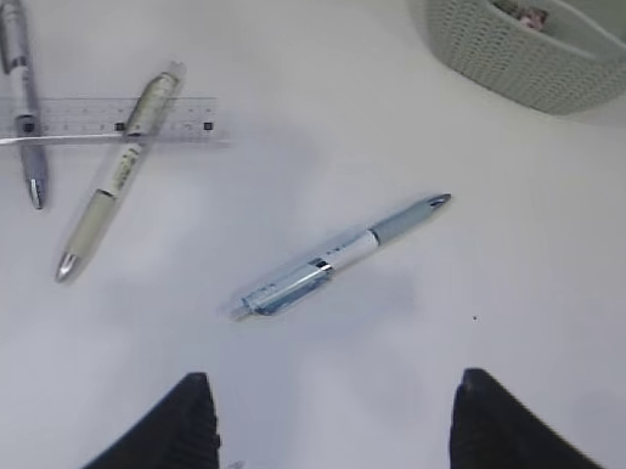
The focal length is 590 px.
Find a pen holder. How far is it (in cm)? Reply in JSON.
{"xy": [601, 43], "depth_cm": 30.0}
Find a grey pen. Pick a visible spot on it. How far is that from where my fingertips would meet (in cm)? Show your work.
Where the fingertips would meet: at (331, 387), depth ~ 12.1 cm
Grey pen: at (285, 290), depth ~ 33.0 cm
Ahead = object depth - fingertip depth = 33.0 - 12.1 = 20.9 cm
Right of the fingertips ~ -2.8 cm
Down from the fingertips ~ -0.9 cm
Distance = sqrt(ahead**2 + right**2 + down**2) = sqrt(20.9**2 + (-2.8)**2 + (-0.9)**2) = 21.1 cm
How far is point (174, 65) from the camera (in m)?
0.373
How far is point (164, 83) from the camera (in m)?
0.361
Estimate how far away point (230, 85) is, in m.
0.373
